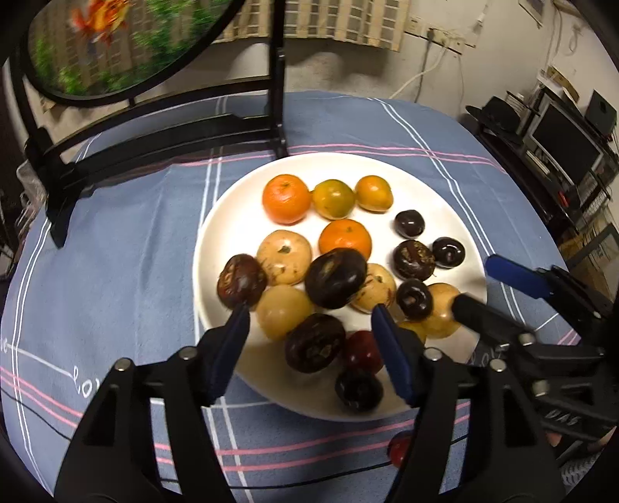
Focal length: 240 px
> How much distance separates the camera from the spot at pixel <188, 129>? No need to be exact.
235 millimetres
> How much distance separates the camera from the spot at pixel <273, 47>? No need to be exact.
183 millimetres
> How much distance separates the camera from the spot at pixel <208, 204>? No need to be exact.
240 millimetres
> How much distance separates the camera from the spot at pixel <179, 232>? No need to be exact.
214 millimetres
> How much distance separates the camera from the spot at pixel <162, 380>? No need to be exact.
63 millimetres
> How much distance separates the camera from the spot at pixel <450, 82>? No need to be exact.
769 millimetres
